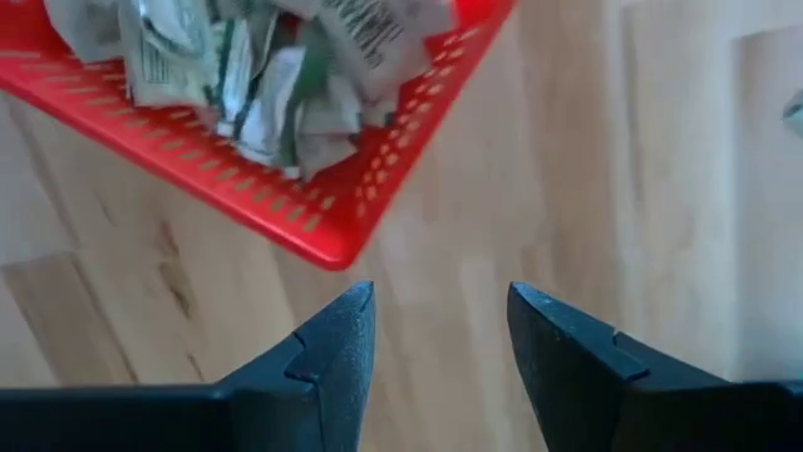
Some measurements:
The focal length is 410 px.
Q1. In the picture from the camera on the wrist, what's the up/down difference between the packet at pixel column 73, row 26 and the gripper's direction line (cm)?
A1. Up 7.3 cm.

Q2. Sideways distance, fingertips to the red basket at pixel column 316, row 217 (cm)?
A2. Left 4.6 cm.

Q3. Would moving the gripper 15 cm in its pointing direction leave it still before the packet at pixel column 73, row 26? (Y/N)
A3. N.

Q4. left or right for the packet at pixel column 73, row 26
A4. Left.

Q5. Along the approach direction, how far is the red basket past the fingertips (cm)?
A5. ~5.5 cm.

